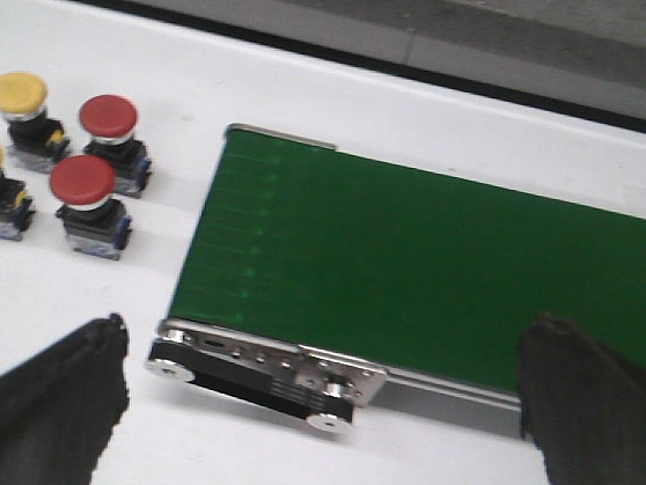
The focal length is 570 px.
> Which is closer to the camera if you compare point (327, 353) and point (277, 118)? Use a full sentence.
Looking at point (327, 353) and point (277, 118), the camera sits closer to point (327, 353).
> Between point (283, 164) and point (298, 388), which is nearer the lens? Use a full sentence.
The nearer to the camera, of point (298, 388) and point (283, 164), is point (298, 388).
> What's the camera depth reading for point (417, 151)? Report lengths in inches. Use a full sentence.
As far as I can tell, point (417, 151) is 19.9 inches from the camera.
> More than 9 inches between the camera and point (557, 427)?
nope
